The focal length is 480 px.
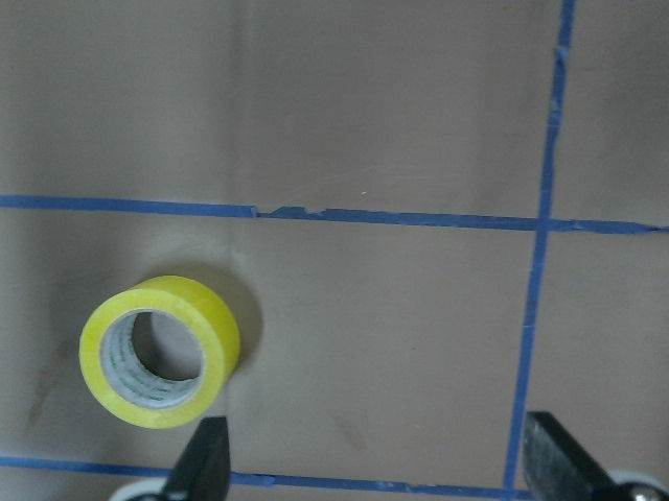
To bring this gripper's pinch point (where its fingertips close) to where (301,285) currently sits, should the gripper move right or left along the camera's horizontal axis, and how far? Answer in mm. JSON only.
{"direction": "left", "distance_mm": 43}

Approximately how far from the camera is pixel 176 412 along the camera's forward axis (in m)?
0.369

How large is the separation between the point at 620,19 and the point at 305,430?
414mm

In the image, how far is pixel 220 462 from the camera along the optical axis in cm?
13.5

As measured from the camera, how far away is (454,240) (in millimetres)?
391

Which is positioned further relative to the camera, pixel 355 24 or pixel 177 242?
pixel 177 242

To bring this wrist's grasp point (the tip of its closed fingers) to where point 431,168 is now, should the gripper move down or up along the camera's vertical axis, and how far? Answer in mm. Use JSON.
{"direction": "up", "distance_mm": 122}

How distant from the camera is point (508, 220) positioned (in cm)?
38.7

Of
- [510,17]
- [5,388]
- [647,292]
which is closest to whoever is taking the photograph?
[510,17]

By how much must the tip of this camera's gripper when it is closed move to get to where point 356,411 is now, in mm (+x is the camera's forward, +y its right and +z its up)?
(257, 3, -82)

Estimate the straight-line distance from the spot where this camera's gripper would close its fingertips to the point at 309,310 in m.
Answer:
0.247

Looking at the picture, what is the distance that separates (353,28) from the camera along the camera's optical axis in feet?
1.204

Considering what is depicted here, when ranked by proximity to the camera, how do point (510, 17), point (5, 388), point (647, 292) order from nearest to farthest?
point (510, 17) < point (647, 292) < point (5, 388)

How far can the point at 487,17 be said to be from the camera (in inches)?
14.28

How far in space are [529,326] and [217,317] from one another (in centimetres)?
25.3

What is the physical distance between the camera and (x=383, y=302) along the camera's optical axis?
40.0 cm

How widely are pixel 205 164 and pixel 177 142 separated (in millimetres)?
28

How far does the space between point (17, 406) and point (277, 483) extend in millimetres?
242

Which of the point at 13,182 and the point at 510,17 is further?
the point at 13,182

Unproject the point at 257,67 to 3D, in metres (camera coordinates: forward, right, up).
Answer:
(0.374, -0.064, 0.140)

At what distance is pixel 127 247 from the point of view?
401mm

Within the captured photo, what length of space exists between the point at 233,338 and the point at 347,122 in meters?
0.196

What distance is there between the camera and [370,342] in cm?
40.7

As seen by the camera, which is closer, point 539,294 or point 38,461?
point 539,294

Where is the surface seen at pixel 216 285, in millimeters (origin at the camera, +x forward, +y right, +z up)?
(404, -104, -32)

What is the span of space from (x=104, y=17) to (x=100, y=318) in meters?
0.232

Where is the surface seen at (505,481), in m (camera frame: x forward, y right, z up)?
(0.423, 0.144, -0.206)
